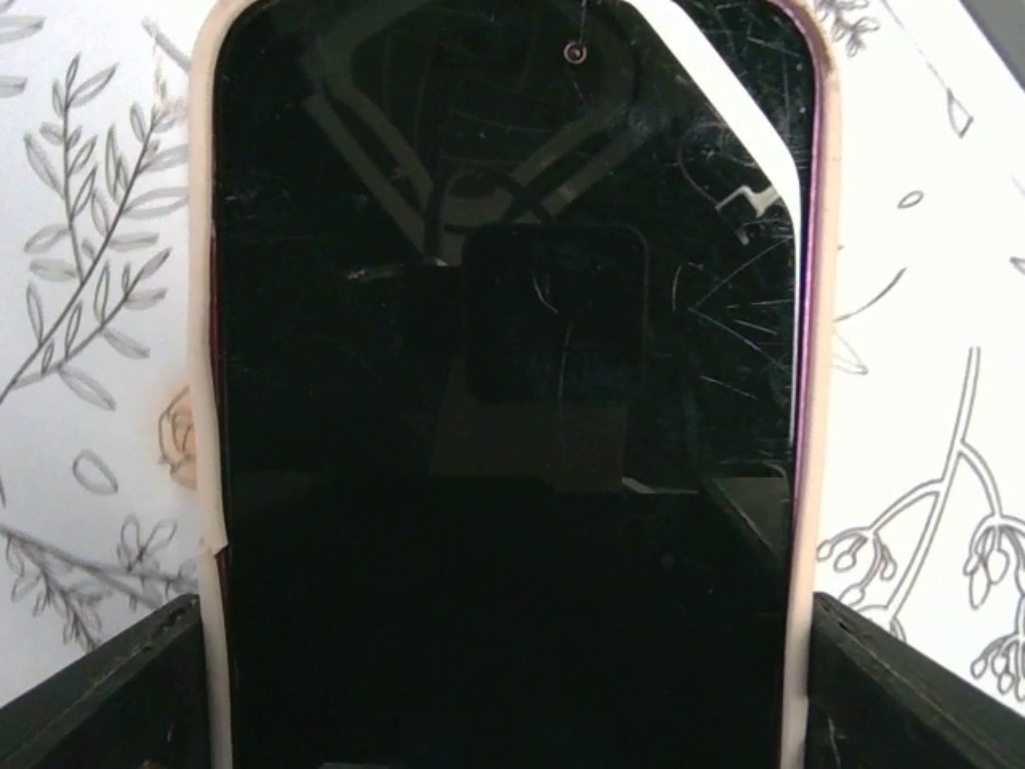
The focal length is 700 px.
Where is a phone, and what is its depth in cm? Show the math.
Position in the image: (516, 183)
Opposite edges: (194, 383), (824, 383)
Span in the image = 824 - 194 = 630 px
Physical span: about 8.3 cm
Depth = focal length * physical span / span in the image = 700 * 8.3 / 630 = 9.2 cm
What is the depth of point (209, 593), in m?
0.094
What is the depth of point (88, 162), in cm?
9.2
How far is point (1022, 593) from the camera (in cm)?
9.7
